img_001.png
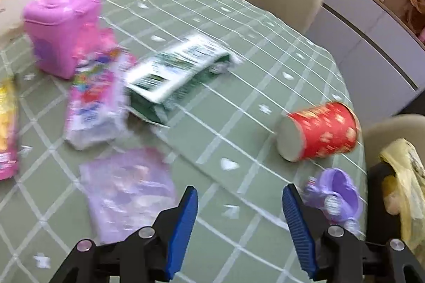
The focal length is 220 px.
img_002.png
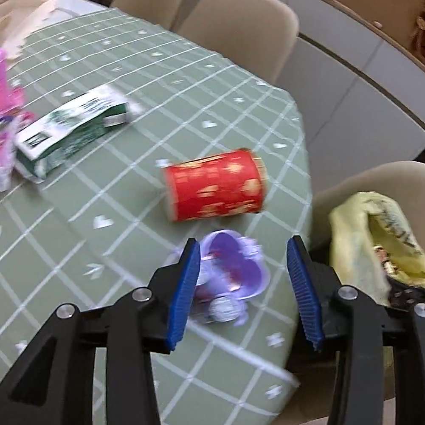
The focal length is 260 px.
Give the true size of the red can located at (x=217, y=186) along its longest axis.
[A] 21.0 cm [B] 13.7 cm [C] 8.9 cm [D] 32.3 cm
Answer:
[C] 8.9 cm
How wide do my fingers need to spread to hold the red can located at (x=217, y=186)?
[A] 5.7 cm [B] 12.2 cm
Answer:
[A] 5.7 cm
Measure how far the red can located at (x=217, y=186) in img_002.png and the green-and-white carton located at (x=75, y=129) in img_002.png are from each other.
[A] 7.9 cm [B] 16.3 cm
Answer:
[B] 16.3 cm
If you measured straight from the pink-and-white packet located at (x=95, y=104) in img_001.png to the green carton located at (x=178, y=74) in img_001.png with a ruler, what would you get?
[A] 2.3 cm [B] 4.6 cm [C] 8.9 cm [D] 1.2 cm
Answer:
[C] 8.9 cm
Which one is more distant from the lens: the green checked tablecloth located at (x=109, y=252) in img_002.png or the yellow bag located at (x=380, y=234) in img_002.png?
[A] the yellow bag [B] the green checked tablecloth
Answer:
[A] the yellow bag
